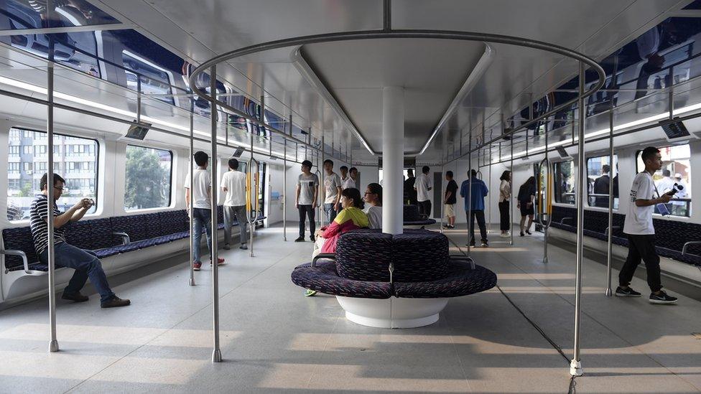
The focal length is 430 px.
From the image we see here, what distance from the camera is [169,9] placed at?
3.06 meters

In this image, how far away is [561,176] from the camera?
49.6 ft

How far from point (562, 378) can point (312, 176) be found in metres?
8.04

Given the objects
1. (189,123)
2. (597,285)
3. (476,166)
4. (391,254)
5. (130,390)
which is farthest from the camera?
(476,166)

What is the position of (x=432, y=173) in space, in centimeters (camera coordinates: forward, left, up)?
(1972, -374, 108)

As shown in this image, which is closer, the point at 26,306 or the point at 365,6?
the point at 365,6

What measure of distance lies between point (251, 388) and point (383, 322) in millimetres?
1671

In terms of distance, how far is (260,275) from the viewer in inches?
272

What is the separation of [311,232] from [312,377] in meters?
7.87

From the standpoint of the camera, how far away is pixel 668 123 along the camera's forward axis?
4781mm

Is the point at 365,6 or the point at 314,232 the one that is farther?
the point at 314,232

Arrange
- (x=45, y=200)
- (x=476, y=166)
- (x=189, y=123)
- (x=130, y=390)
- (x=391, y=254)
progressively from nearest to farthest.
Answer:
(x=130, y=390) < (x=391, y=254) < (x=45, y=200) < (x=189, y=123) < (x=476, y=166)

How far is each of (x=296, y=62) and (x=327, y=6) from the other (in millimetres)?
1366

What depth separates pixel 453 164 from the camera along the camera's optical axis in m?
19.1

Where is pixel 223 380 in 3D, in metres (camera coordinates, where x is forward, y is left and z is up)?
(3.14, 0.92, -1.33)

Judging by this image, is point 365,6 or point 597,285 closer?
point 365,6

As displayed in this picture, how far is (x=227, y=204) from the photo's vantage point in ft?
32.4

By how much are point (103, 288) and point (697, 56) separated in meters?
6.85

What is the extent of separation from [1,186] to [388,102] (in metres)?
4.96

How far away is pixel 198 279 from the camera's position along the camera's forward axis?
22.0 feet

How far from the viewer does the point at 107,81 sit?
5094mm

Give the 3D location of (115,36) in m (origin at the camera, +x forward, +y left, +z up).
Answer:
(3.60, 1.95, 1.33)

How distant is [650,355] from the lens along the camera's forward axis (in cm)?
363
